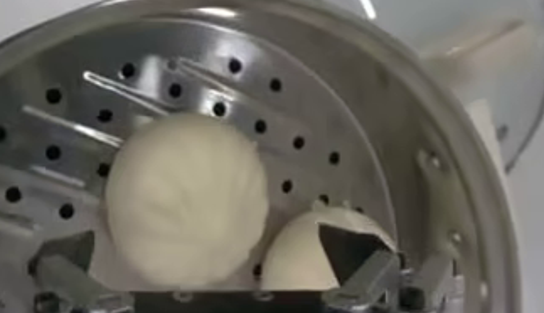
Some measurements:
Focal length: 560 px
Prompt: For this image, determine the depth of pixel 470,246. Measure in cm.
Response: Approx. 28.6 centimeters

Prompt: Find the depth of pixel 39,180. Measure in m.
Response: Approx. 0.230 meters

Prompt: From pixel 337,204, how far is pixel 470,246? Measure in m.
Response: Approx. 0.068 meters

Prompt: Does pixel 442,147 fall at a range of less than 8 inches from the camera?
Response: No

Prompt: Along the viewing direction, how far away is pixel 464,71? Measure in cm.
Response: Approx. 47.0 centimeters

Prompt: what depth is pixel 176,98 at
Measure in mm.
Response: Approx. 259 millimeters

